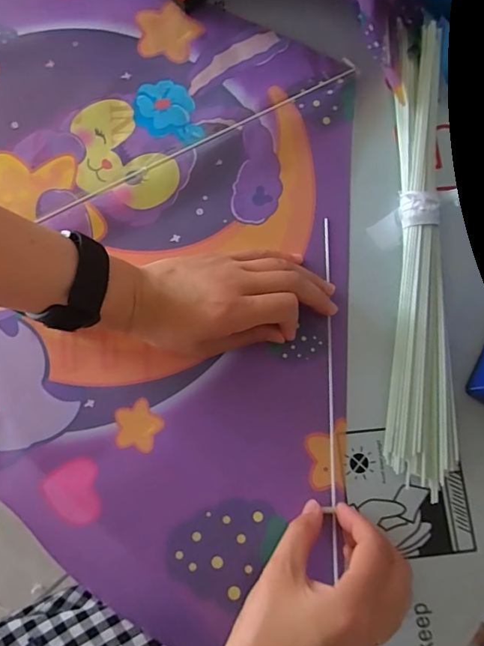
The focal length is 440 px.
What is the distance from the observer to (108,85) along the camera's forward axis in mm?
386

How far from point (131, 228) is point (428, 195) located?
0.241 m

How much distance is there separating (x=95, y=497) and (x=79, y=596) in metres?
0.097

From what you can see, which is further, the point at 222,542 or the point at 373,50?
the point at 373,50

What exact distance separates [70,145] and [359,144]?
24.9 cm

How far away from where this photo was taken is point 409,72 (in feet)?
1.227

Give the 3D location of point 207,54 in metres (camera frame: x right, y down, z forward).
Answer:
(-0.031, -0.243, 0.397)

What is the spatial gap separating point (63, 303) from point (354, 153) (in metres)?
0.270

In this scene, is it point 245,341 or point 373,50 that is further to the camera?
point 373,50

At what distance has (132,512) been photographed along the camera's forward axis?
313 mm

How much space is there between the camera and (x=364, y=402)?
33.7 cm

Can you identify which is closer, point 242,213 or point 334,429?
point 334,429

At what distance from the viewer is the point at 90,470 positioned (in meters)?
0.321

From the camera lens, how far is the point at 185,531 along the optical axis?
31.3cm

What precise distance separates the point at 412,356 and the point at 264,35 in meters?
0.311

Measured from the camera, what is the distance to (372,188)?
0.372 m

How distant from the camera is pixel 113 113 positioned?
1.251 ft

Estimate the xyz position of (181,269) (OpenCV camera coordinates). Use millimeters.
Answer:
(-44, -39, 320)

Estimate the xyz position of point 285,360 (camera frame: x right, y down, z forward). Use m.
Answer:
(0.034, 0.029, 0.342)

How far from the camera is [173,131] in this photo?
0.376m

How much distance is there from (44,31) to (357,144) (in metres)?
0.300
